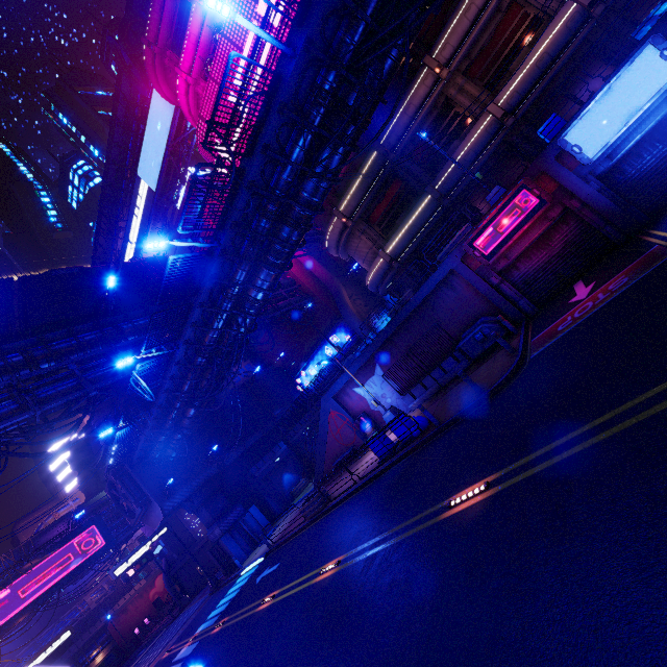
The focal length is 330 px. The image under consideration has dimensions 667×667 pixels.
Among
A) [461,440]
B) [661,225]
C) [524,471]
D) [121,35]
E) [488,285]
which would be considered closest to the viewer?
[524,471]

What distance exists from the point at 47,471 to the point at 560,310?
83850mm

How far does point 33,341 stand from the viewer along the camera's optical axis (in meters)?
19.5

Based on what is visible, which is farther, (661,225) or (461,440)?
(661,225)

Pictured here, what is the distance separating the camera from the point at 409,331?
1939cm

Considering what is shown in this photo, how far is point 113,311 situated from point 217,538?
21197 mm

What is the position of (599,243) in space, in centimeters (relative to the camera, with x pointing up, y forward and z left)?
(388, 1436, -1147)

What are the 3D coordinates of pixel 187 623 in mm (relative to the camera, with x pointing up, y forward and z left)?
(-23947, 27516, 12081)

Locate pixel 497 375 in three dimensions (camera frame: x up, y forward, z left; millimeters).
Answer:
(-1543, 12195, -6002)

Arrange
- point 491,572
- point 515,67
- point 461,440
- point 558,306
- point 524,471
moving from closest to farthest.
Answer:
point 491,572 < point 524,471 < point 461,440 < point 558,306 < point 515,67

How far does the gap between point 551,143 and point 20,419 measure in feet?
89.7

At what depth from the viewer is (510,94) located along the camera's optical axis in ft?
57.9

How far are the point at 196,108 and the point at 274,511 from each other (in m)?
37.7

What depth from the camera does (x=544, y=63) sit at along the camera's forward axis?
16.7 meters

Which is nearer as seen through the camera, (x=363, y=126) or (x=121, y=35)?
(x=363, y=126)

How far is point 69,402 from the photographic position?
18.8 meters

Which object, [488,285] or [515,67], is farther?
[515,67]

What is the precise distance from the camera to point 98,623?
5019 cm

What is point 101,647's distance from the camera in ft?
161

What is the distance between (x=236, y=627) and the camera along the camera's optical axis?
47.5 ft

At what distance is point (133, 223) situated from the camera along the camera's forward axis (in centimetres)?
4788

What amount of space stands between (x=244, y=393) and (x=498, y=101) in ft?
114

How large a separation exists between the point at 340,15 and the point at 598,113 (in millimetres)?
9984
